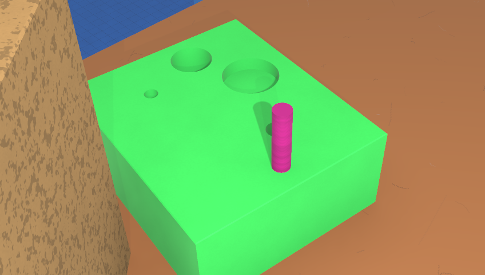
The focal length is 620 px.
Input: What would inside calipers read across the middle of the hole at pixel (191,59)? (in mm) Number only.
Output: 24
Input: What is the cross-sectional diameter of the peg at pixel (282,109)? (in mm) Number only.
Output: 9
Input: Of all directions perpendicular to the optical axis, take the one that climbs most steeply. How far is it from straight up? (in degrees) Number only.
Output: 43
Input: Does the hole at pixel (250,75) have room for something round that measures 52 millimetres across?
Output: No
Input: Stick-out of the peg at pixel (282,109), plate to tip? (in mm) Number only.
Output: 35
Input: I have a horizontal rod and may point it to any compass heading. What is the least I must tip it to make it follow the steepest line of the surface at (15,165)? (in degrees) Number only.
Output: 90
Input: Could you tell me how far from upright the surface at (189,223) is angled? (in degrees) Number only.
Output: 90
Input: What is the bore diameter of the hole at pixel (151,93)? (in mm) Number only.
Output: 8
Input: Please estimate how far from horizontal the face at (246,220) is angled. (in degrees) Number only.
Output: 90
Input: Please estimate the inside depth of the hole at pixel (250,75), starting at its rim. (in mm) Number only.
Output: 8
